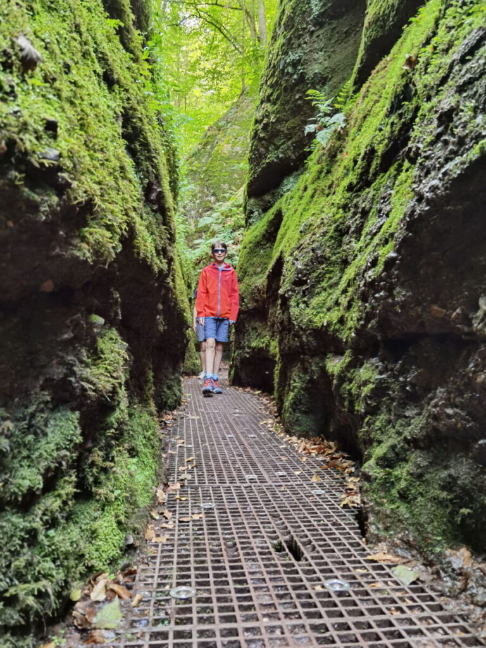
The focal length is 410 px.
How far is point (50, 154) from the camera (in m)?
1.691
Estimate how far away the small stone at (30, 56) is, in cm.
167.7
